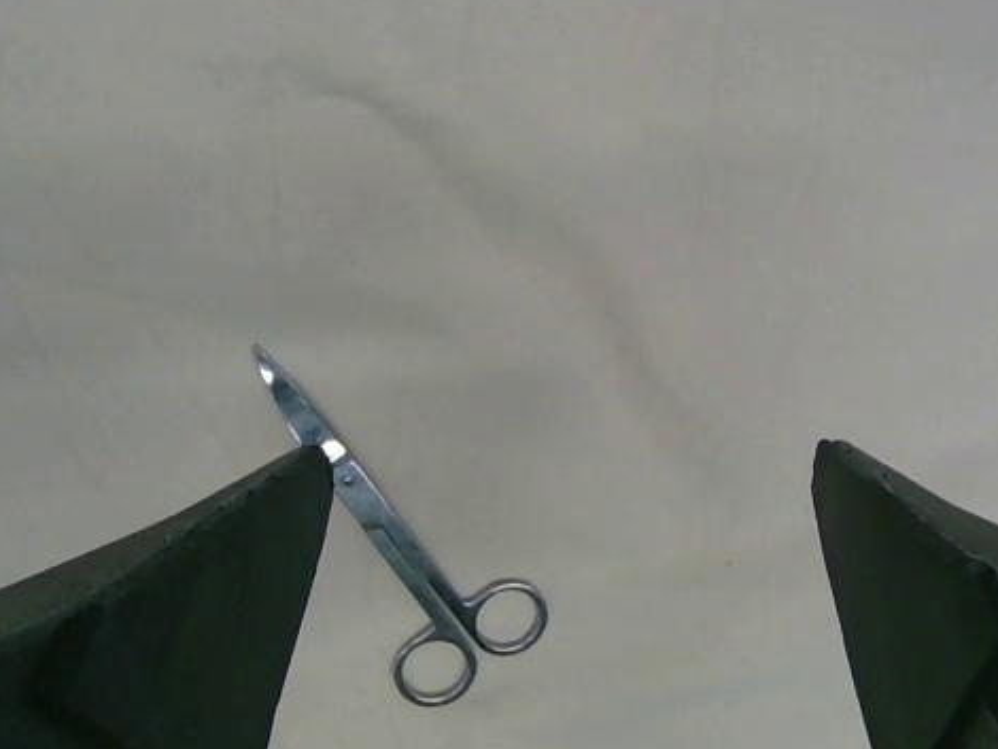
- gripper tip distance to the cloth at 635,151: 135 millimetres
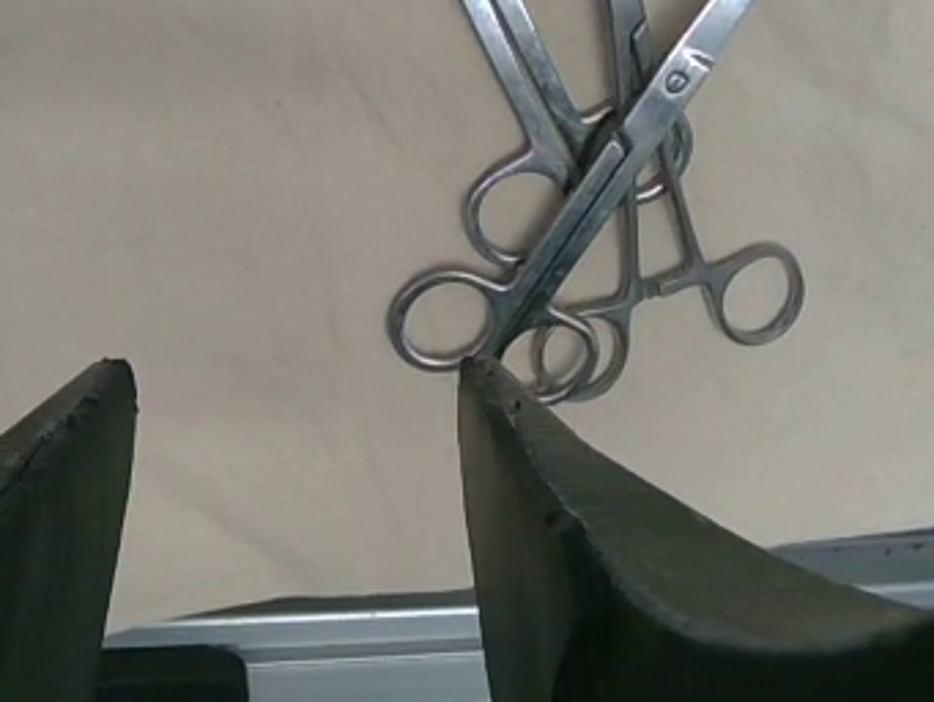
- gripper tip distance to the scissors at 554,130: 111 millimetres
